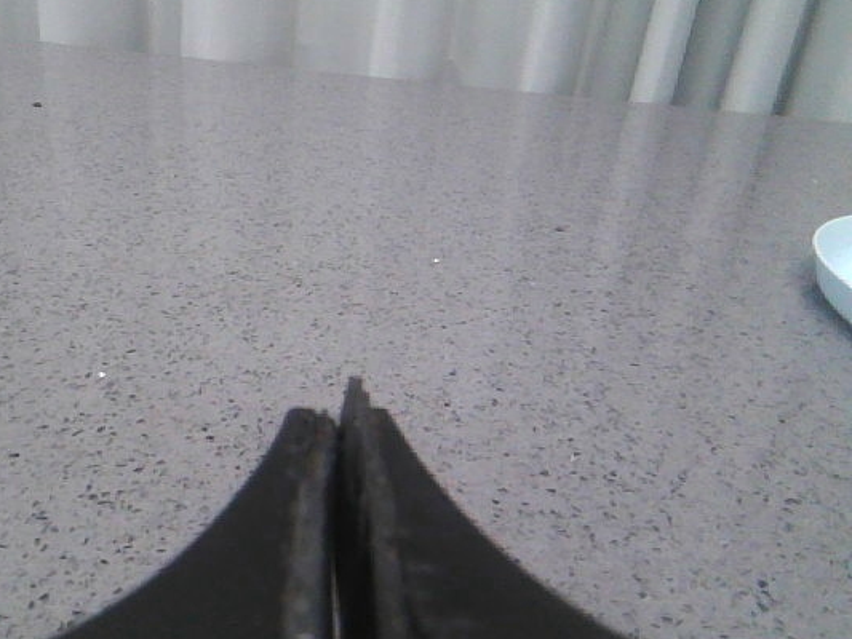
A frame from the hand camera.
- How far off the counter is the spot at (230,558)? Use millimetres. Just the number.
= 90
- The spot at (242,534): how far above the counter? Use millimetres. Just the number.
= 88
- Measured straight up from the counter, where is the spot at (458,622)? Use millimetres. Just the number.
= 94
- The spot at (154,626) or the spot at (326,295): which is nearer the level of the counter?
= spot at (326,295)
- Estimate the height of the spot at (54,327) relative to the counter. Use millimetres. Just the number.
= 0
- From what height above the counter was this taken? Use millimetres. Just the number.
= 148
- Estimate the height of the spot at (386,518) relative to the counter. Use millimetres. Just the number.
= 88
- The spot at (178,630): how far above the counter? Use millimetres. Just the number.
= 94
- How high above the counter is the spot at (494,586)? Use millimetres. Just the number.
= 92
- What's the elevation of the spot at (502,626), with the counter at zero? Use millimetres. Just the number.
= 94
